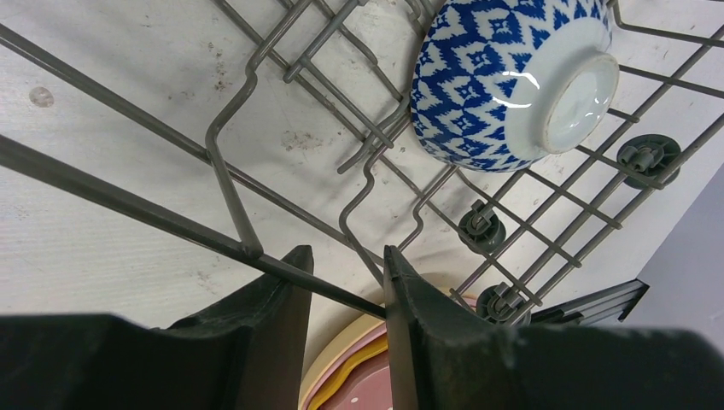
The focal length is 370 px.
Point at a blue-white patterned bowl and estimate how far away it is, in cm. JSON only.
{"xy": [516, 77], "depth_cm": 15.8}
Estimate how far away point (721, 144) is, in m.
0.473
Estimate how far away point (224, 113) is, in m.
0.162
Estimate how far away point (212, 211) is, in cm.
18.4
